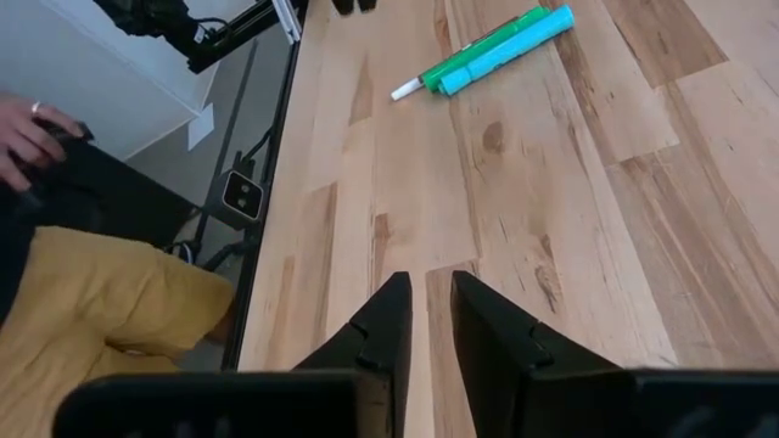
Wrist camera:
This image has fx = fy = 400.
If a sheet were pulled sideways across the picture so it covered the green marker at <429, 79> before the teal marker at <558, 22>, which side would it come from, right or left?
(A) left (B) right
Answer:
(A) left
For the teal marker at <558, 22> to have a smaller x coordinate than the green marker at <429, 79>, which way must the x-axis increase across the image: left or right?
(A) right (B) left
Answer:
(B) left
